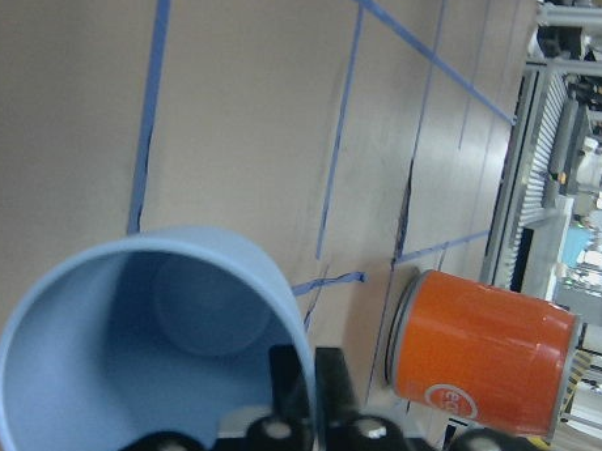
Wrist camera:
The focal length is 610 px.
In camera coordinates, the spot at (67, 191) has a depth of 256 millimeters.
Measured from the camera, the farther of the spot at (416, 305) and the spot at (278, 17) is the spot at (416, 305).
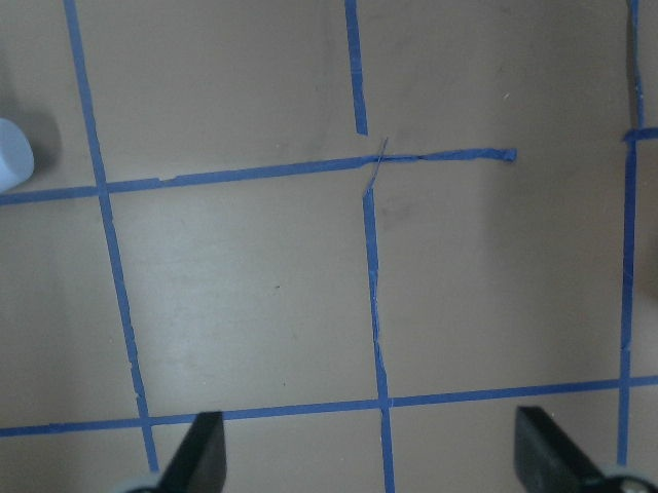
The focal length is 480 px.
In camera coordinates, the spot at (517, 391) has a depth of 479 millimeters.
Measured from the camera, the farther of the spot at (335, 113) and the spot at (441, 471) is the spot at (441, 471).
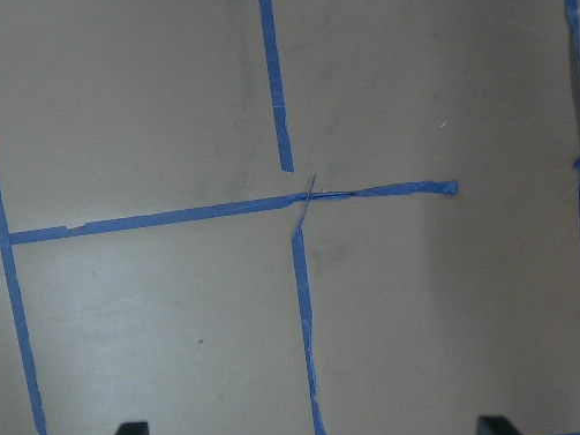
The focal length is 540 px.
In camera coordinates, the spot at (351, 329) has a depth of 460 millimeters.
